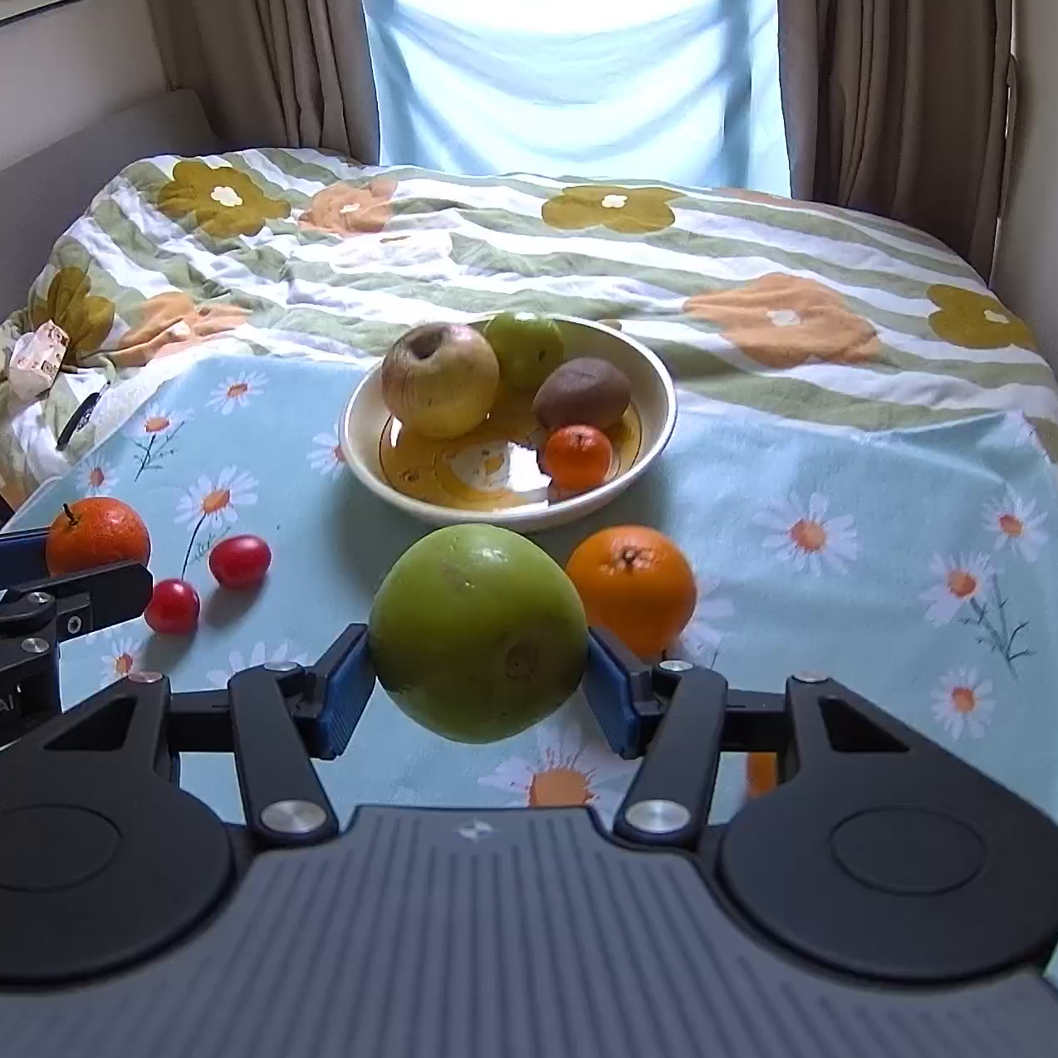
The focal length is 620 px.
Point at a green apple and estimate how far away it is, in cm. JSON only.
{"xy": [477, 623], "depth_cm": 11.7}
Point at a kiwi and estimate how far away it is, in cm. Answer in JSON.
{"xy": [588, 390], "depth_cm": 35.2}
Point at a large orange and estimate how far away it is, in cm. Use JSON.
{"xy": [634, 581], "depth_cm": 24.8}
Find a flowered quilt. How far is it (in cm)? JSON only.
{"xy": [846, 323], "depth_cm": 74.0}
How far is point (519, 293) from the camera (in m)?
0.912
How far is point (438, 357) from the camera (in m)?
0.349
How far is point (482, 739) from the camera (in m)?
0.125
